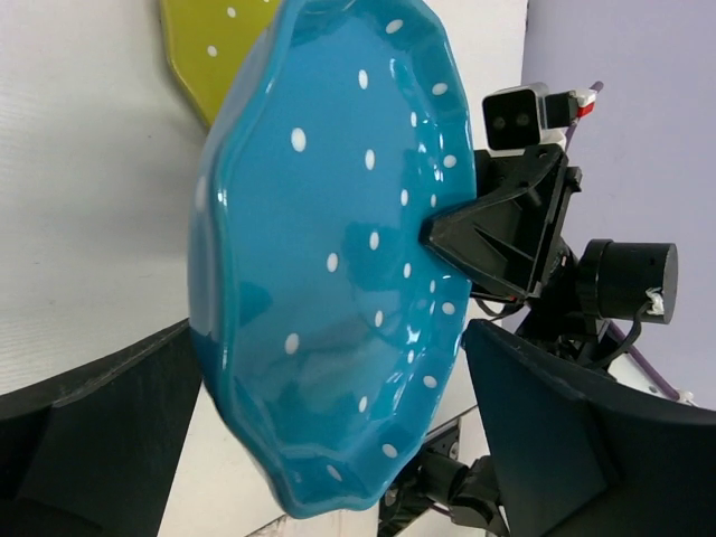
> Which one's further back, the surface at (300, 166) or the surface at (395, 356)?
The surface at (395, 356)
> How much depth separates the surface at (213, 258) from the surface at (688, 371)?
56.9cm
> How far do you reckon the surface at (395, 356) is from the surface at (180, 448)?
10.7cm
> What is the depth value of the surface at (44, 87)?
25.9cm
